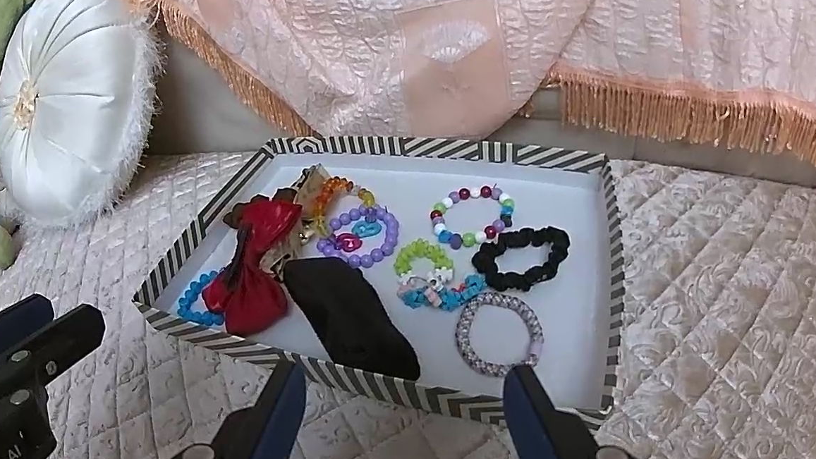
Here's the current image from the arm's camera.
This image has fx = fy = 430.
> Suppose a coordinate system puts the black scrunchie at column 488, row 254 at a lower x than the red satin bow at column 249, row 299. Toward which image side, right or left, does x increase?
left
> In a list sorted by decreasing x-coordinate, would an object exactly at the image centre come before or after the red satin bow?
before
